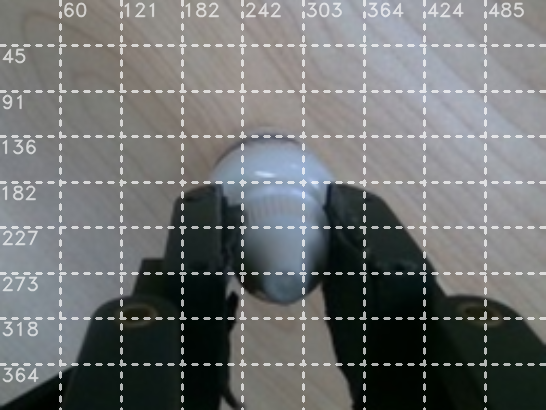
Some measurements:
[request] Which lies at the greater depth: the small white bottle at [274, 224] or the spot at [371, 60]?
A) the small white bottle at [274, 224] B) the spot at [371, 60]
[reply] B
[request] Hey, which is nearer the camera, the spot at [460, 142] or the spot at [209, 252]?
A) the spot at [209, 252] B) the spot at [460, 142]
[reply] A
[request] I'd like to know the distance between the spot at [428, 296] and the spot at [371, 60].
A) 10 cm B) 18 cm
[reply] A
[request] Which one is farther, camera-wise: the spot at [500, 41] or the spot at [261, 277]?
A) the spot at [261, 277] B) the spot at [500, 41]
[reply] B
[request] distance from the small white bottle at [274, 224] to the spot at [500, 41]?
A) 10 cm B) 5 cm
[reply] A
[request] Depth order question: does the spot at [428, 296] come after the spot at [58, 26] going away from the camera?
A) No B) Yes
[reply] A
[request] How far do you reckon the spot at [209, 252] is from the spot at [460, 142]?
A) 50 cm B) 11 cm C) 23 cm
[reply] B
